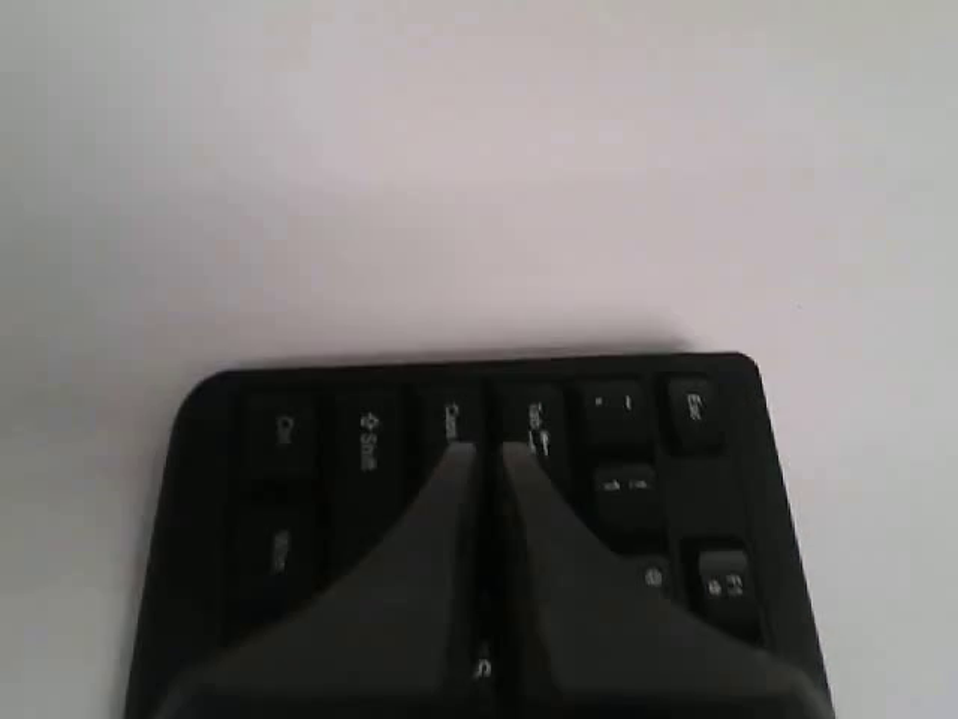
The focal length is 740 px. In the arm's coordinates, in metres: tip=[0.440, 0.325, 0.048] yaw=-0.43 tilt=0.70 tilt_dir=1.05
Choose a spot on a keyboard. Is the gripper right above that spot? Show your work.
Keyboard: pixel (297, 468)
Going straight down, the gripper lands at: (458, 553)
Error right in the picture ≈ -0.037 m
Error up in the picture ≈ 0.016 m
Picture right, in the arm's axes = (cos(yaw), sin(yaw)) = (cos(-0.43), sin(-0.43)) = (0.909, -0.417)
Picture up, in the arm's axes = (-sin(yaw), cos(yaw)) = (0.417, 0.909)
Move = error right × picture right + error up × picture up = -0.037 × (0.909, -0.417) + 0.016 × (0.417, 0.909) = (-0.027, 0.030) m
Target = tip + move = (0.440, 0.325) + (-0.027, 0.030) = (0.413, 0.355) m
Distance to move = √((-0.027)² + 0.030²) = 0.040 m
Lined up (within 0.02 m)? 0.040 ≥ 0.02, so no
